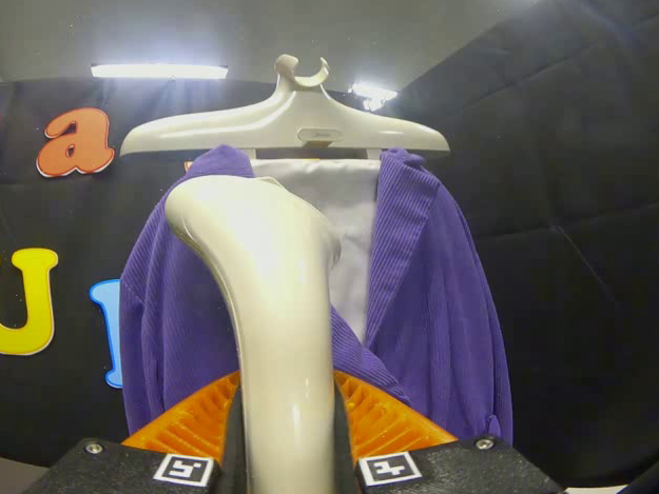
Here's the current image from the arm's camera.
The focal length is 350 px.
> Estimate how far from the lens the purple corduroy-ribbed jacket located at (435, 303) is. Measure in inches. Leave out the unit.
13.0
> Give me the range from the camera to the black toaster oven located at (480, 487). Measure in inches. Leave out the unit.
no black toaster oven visible
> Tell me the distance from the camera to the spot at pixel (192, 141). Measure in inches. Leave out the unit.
12.4
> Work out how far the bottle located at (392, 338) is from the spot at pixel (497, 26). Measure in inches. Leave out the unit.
no bottle in this image
